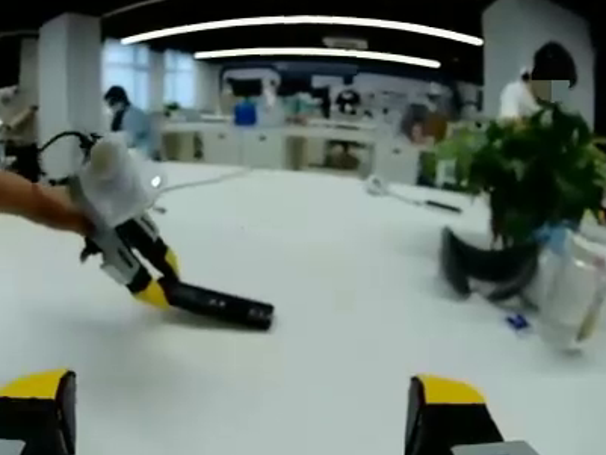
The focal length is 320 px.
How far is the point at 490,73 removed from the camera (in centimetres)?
282.4

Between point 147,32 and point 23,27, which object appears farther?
point 147,32

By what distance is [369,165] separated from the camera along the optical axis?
2.779m

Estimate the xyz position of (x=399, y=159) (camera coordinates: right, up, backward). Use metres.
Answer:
(0.843, 0.568, -2.616)

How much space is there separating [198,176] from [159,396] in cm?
88.0

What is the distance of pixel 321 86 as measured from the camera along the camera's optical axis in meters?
4.477

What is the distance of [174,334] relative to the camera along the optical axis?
328 millimetres

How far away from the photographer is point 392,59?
423.2cm

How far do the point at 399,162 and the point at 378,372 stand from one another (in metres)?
2.533

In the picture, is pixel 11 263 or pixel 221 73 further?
pixel 221 73

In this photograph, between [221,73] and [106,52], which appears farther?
[221,73]

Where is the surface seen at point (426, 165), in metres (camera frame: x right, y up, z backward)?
(1.077, 0.514, -2.564)

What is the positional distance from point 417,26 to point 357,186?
154.99 inches

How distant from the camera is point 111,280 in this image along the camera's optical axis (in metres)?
0.405

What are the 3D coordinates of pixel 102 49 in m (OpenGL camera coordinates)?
(-2.750, 2.624, -3.389)

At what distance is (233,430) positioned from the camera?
0.227 m

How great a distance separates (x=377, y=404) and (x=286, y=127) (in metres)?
2.818

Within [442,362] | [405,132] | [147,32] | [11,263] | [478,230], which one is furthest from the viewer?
[147,32]

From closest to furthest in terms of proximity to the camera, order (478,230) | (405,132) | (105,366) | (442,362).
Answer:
1. (105,366)
2. (442,362)
3. (478,230)
4. (405,132)

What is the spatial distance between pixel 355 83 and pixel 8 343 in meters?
4.931

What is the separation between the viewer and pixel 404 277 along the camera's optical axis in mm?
501

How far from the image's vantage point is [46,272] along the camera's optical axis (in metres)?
0.389

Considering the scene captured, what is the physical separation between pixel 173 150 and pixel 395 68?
343.0cm
